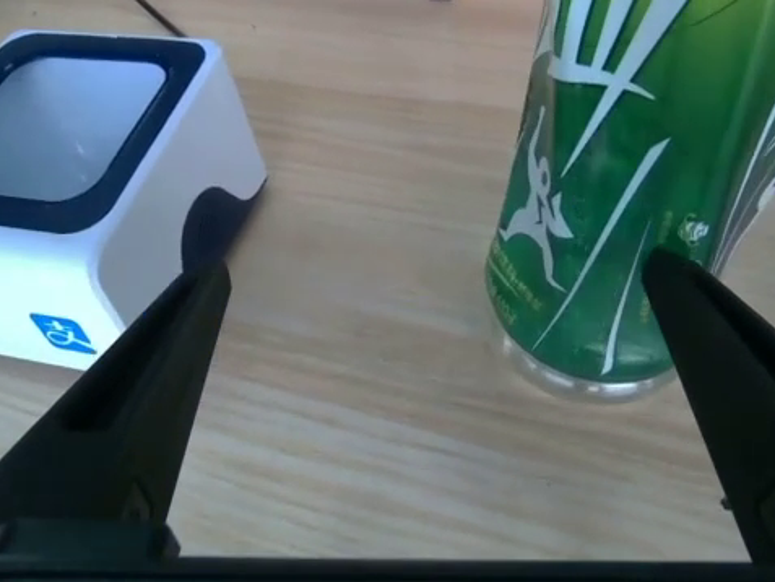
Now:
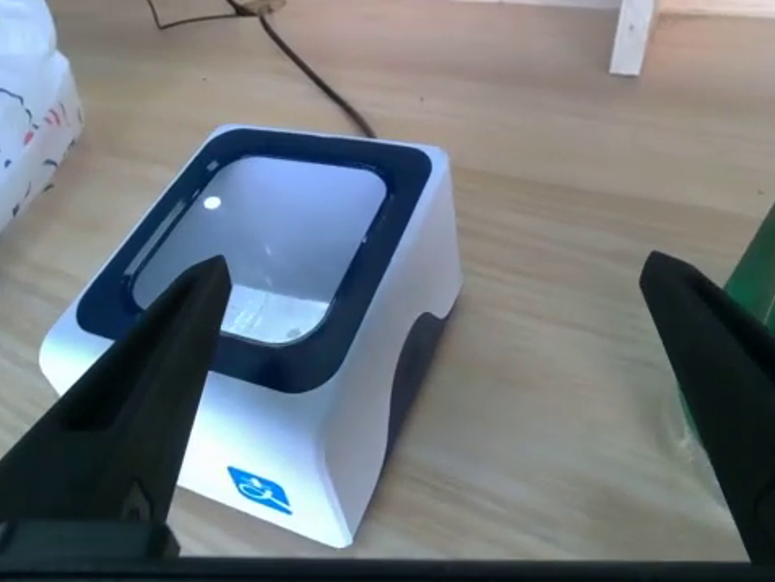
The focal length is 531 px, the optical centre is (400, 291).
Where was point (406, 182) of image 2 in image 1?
[181, 70]
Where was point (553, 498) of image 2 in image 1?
[333, 330]
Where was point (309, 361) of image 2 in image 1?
[81, 210]
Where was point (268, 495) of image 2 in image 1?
[71, 336]
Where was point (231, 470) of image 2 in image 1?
[34, 317]
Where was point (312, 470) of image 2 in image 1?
[91, 295]
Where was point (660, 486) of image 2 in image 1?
[419, 313]
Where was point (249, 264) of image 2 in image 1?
[57, 159]
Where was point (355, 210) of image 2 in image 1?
[144, 99]
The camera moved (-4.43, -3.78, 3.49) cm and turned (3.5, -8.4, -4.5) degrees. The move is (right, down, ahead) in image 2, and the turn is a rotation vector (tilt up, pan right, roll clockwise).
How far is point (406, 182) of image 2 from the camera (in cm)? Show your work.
In image 1: (181, 70)
Lens distortion: small
Without the rotation = (181, 70) rotated by (-3.5, 8.4, 4.5) degrees = (287, 104)
Disparity in x = 287 - 406 = -119 px
Pixels from centre = 287 - 400 = -113 px
Depth = (focal length × move right - pixels from centre × move ahead) / disparity = (531 × (-4.43) - (-113) × 3.49) / (-119) = (-2352.33 - (-394.37)) / (-119) = -1957.96 / (-119) = 16.5 cm
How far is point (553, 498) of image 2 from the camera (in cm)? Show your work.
In image 1: (333, 330)
Lens distortion: small
Without the rotation = (333, 330) rotated by (-3.5, 8.4, 4.5) degrees = (407, 360)
Disparity in x = 407 - 553 = -146 px
Pixels from centre = 407 - 400 = 7 px
Depth = (focal length × move right - pixels from centre × move ahead) / disparity = (531 × (-4.43) - 7 × 3.49) / (-146) = (-2352.33 - 24.43) / (-146) = -2376.76 / (-146) = 16.3 cm
